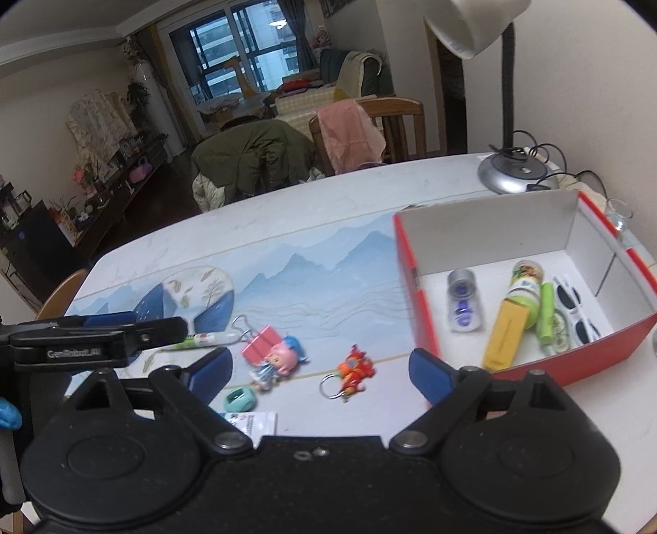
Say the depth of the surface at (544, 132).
approx. 59.2 centimetres
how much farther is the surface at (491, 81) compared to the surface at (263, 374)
approx. 39.3 centimetres
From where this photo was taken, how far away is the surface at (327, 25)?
approx. 307.4 centimetres
